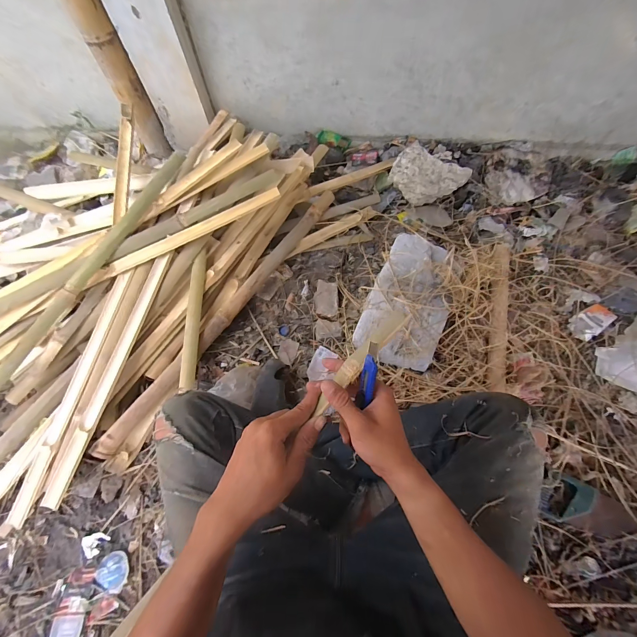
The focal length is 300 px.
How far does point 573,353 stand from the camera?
0.77m

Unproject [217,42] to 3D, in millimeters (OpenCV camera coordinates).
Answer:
(-279, -764, 838)

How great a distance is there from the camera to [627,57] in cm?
78.8

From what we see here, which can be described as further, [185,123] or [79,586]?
[185,123]

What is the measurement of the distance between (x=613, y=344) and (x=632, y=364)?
0.207 ft

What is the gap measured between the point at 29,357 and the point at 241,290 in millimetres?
519

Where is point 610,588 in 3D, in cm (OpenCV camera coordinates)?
(57.8, 53.4, 59.8)

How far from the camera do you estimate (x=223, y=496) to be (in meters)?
0.30

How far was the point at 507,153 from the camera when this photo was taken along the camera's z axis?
101.7 centimetres

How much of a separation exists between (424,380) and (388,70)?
2.901 feet

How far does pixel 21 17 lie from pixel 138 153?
38.2 centimetres

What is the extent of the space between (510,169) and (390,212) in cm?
40.0

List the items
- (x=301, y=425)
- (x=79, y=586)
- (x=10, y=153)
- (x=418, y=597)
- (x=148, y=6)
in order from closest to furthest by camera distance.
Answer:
(x=301, y=425), (x=418, y=597), (x=79, y=586), (x=148, y=6), (x=10, y=153)

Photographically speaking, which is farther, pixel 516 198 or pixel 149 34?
pixel 516 198

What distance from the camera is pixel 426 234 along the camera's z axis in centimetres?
94.2

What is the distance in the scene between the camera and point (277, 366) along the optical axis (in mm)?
698

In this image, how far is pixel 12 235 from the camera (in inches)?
39.18

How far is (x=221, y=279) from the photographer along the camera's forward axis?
0.80m

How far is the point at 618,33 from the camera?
29.37 inches

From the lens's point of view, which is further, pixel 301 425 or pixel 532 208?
pixel 532 208

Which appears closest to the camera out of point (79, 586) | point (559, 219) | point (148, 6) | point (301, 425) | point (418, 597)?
point (301, 425)

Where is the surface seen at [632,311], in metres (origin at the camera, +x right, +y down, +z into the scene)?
(0.838, -0.019, 0.805)

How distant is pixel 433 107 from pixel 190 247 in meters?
0.85
